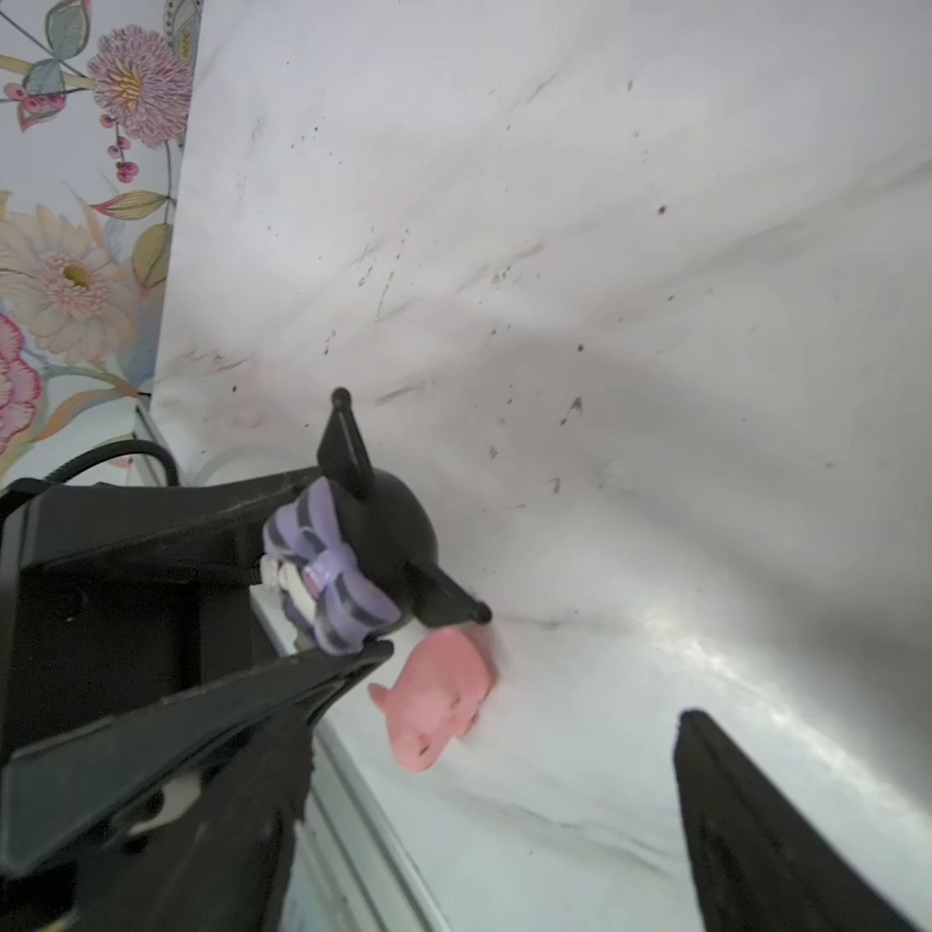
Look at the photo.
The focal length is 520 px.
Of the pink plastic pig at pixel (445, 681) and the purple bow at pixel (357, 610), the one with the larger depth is the pink plastic pig.
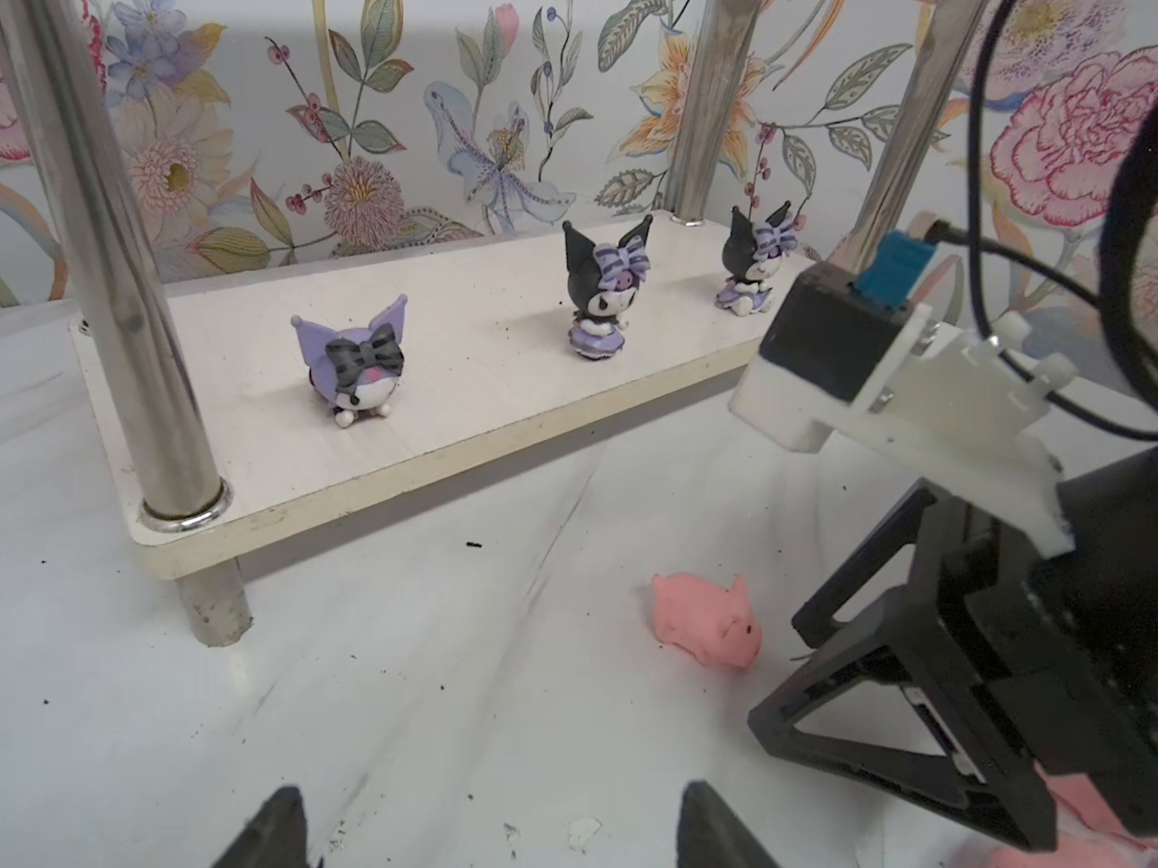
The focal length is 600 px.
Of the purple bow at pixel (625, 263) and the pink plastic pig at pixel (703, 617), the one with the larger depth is the purple bow.
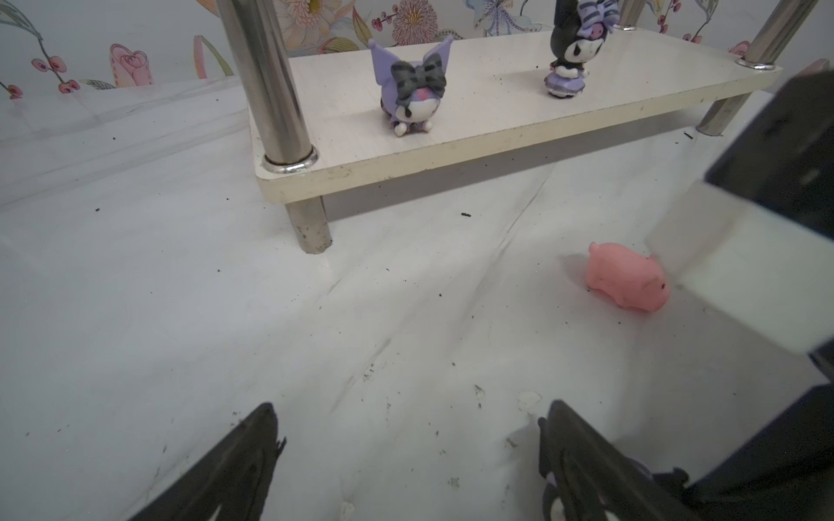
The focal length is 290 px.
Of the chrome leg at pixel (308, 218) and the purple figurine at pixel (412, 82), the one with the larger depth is the chrome leg.
